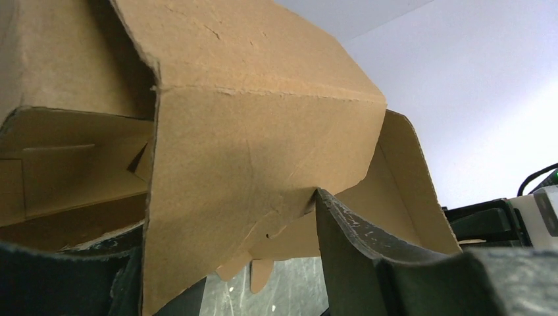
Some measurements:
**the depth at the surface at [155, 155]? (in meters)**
Roughly 0.064 m.

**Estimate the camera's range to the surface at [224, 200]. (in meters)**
Roughly 0.088 m.

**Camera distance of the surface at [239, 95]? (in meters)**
Depth: 0.078 m.

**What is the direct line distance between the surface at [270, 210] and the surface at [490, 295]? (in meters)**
I get 0.085 m.

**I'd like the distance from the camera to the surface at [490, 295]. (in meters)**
It's about 0.032 m away.

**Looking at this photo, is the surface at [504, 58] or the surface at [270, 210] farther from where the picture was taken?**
the surface at [504, 58]

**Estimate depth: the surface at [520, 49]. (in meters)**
The depth is 0.673 m.

